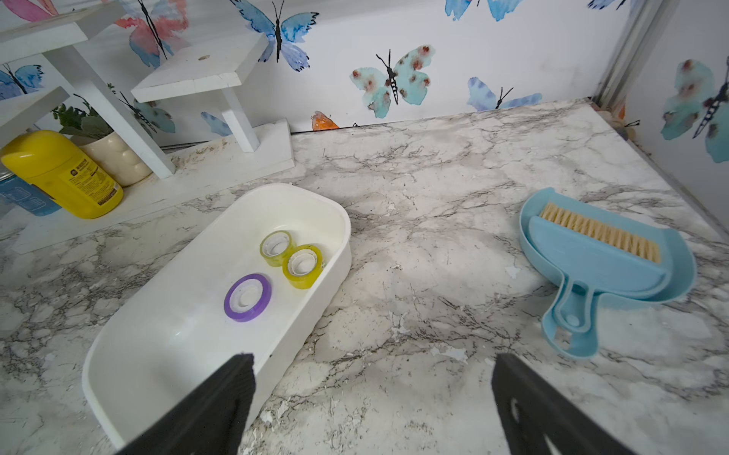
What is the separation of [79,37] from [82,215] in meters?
0.25

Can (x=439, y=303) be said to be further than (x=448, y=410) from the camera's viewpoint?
Yes

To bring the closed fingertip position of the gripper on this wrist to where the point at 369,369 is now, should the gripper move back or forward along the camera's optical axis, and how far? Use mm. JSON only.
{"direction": "forward", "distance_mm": 142}

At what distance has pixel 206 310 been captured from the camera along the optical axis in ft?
0.97

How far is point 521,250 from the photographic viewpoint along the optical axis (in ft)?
0.94

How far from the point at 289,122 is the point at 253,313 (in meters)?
0.39

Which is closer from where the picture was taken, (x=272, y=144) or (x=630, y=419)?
(x=630, y=419)

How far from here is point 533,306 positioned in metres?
0.25

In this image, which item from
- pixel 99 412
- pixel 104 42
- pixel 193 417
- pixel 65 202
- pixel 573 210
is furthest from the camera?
pixel 104 42

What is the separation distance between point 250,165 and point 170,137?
0.968 feet

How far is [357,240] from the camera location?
32.9 cm

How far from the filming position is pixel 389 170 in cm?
40.3

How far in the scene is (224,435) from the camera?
81mm

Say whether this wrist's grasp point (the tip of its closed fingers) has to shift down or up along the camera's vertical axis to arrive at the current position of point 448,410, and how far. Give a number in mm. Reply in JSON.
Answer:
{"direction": "down", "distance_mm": 91}

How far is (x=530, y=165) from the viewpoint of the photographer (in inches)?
14.29

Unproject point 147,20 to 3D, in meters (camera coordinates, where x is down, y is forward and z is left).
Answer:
(-0.316, 0.419, 0.361)

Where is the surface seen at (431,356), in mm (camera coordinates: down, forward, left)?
(113, 236, -60)

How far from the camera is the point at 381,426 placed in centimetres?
21.1

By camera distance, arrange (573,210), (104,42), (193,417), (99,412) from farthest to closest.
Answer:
(104,42), (573,210), (99,412), (193,417)

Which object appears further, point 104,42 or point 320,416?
point 104,42

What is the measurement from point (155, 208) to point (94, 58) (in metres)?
0.30

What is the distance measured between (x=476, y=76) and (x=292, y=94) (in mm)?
339

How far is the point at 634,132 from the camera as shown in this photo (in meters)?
0.42

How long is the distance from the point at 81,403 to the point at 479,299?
16.38 inches

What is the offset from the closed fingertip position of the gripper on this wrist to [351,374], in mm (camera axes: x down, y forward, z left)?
(78, 141, 15)

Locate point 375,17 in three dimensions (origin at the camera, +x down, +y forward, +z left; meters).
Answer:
(-0.307, 0.401, -0.014)

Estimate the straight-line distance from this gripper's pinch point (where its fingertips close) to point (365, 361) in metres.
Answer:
0.16
